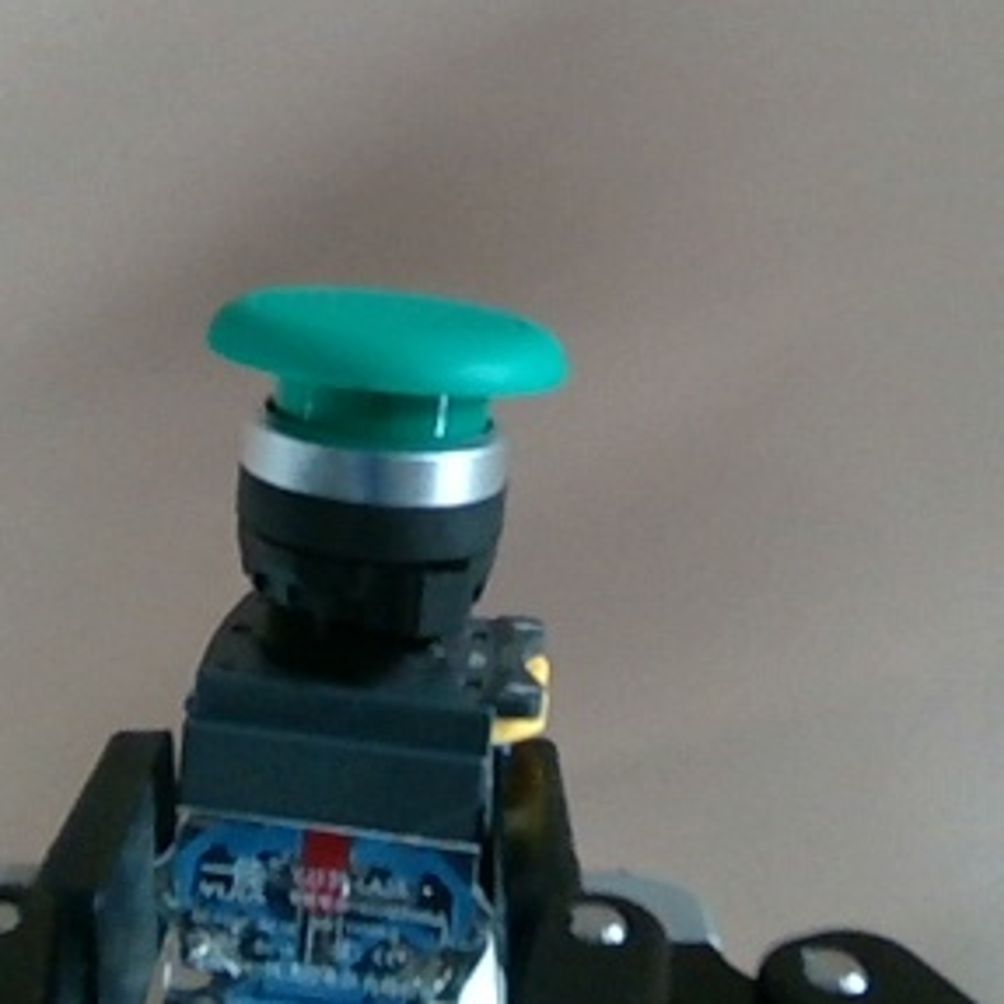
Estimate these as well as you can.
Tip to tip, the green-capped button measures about 1.4 inches.
